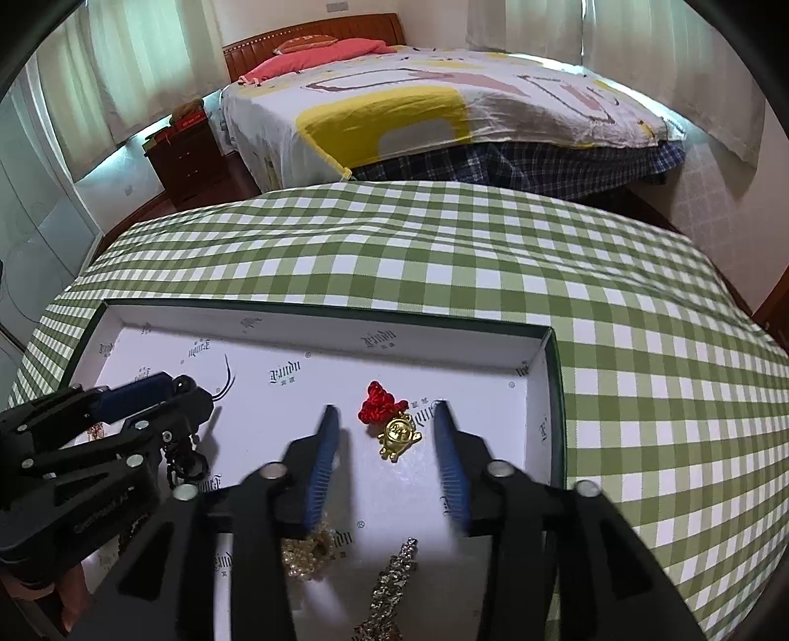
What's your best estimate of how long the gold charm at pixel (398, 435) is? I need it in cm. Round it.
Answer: I make the gold charm at pixel (398, 435) about 2 centimeters.
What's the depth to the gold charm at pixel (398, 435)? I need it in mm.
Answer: 128 millimeters.
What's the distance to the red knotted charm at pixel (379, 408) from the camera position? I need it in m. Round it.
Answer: The camera is 0.13 meters from the red knotted charm at pixel (379, 408).
